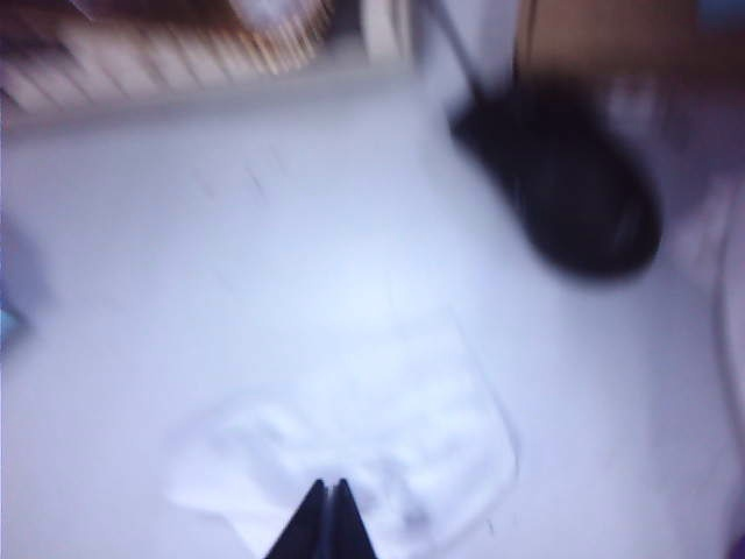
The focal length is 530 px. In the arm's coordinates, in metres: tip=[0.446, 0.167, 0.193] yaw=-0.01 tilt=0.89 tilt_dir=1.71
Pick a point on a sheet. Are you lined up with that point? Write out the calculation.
Sheet: pixel (361, 465)
Spot straight below the gripper: (423, 470)
Offset right in the image ≈ -0.029 m
Offset up in the image ≈ 0.001 m
Image right, in the arm's axes = (cos(yaw), sin(yaw)) = (cos(-0.01), sin(-0.01)) = (1.000, -0.010)
Image up, in the arm's axes = (-sin(yaw), cos(yaw)) = (0.010, 1.000)
Move = offset right * image right + offset up * image up = -0.029 * (1.000, -0.010) + 0.001 * (0.010, 1.000) = (-0.029, 0.001) m
Goal = tip + move = (0.446, 0.167) + (-0.029, 0.001) = (0.417, 0.168) m
Length of the move = sqrt((-0.029)^2 + 0.001^2) = 0.029 m
Lined up (within 0.02 m)? 0.029 >= 0.02, so no
